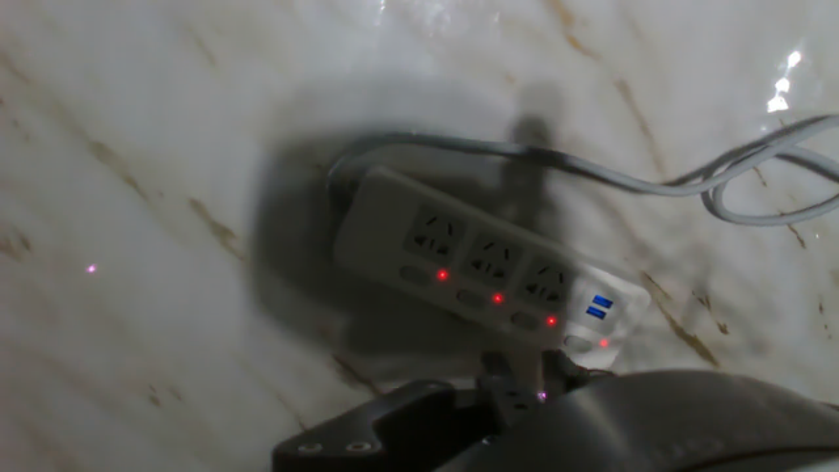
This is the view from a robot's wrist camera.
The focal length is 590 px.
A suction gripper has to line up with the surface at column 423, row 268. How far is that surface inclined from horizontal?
3°.
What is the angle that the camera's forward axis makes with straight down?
17°.
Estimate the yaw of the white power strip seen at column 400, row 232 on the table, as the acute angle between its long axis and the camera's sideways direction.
24°.
